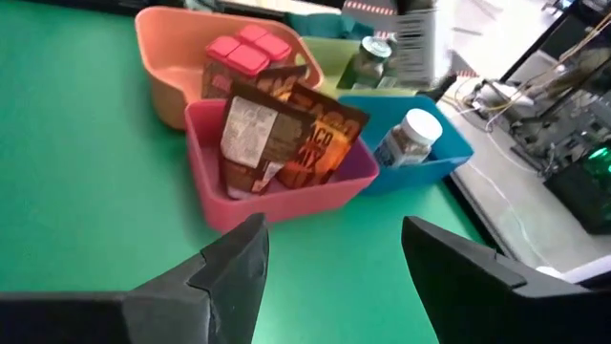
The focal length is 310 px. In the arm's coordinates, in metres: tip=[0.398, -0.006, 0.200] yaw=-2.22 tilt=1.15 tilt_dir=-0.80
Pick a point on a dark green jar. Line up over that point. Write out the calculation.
Dark green jar: at (365, 62)
Going straight down, the gripper lands: below the image
Offset right in the image: about 0.101 m
Offset up in the image: about 0.357 m
Image right, in the arm's axes = (cos(yaw), sin(yaw)) = (cos(-2.22), sin(-2.22)) = (-0.605, -0.797)
Image up, in the arm's axes = (-sin(yaw), cos(yaw)) = (0.797, -0.605)
Move = offset right * image right + offset up * image up = 0.101 * (-0.605, -0.797) + 0.357 * (0.797, -0.605) = (0.223, -0.296) m
Goal = tip + move = (0.398, -0.006) + (0.223, -0.296) = (0.621, -0.302) m
Length of the move = sqrt(0.223^2 + (-0.296)^2) = 0.371 m
Lined up before the move (within 0.02 m)? 0.371 >= 0.02, so no
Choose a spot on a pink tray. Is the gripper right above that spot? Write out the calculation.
Pink tray: at (286, 204)
Going straight down, the gripper lands: below the image
Offset right in the image: about 0.014 m
Offset up in the image: about 0.124 m
Image right, in the arm's axes = (cos(yaw), sin(yaw)) = (cos(-2.22), sin(-2.22)) = (-0.605, -0.797)
Image up, in the arm's axes = (-sin(yaw), cos(yaw)) = (0.797, -0.605)
Move = offset right * image right + offset up * image up = 0.014 * (-0.605, -0.797) + 0.124 * (0.797, -0.605) = (0.090, -0.086) m
Goal = tip + move = (0.398, -0.006) + (0.090, -0.086) = (0.488, -0.092) m
Length of the move = sqrt(0.090^2 + (-0.086)^2) = 0.124 m
Lined up (within 0.02 m)? 0.124 >= 0.02, so no
